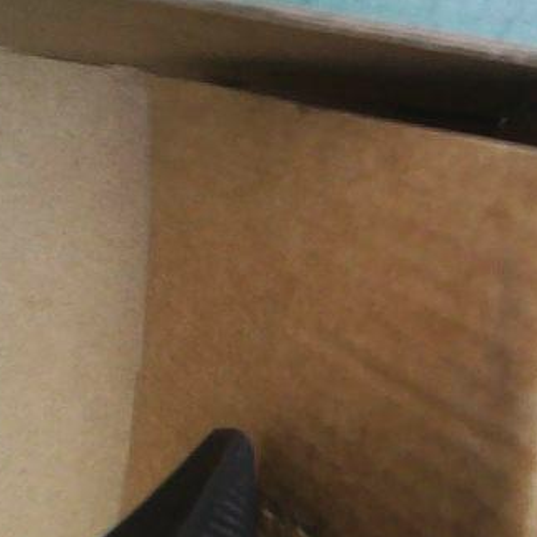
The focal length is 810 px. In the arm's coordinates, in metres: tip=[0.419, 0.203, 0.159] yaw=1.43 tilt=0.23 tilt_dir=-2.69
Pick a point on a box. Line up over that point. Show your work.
Box: pixel (152, 215)
Spot straight below the gripper: (378, 490)
Error right in the picture: about -0.058 m
Error up in the picture: about 0.034 m
Picture right, in the arm's axes = (cos(yaw), sin(yaw)) = (cos(1.43), sin(1.43)) = (0.140, 0.990)
Picture up, in the arm's axes = (-sin(yaw), cos(yaw)) = (-0.990, 0.140)
Move = error right * picture right + error up * picture up = -0.058 * (0.140, 0.990) + 0.034 * (-0.990, 0.140) = (-0.042, -0.053) m
Goal = tip + move = (0.419, 0.203) + (-0.042, -0.053) = (0.377, 0.150) m
Length of the move = sqrt((-0.042)^2 + (-0.053)^2) = 0.068 m
Lined up already (within 0.02 m)? 0.068 >= 0.02, so no
